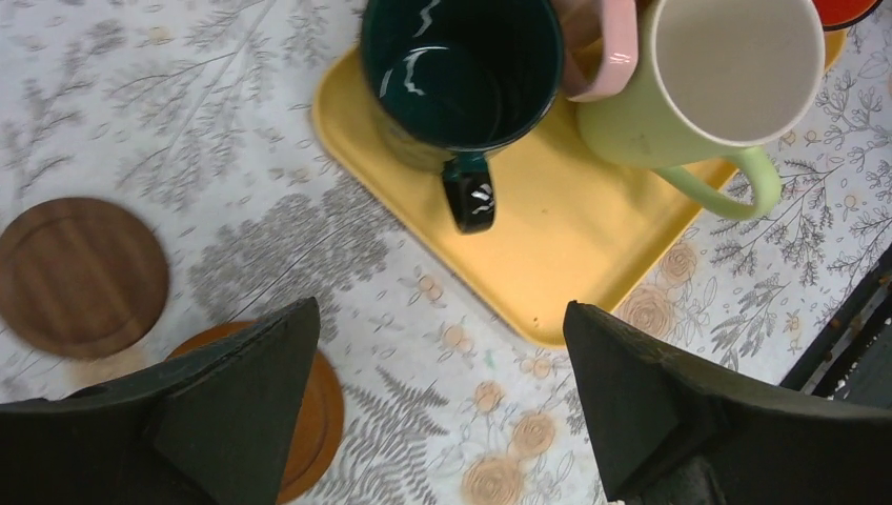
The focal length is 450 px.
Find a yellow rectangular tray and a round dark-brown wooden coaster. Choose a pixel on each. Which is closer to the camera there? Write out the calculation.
Yellow rectangular tray: pixel (592, 218), depth ≈ 28.7 cm
Round dark-brown wooden coaster: pixel (84, 276), depth ≈ 24.6 cm
Compare the depths: 24.6 < 28.7
Closer to the camera: round dark-brown wooden coaster
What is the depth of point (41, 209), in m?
0.24
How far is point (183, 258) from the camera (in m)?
0.26
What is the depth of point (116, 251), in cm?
24.8
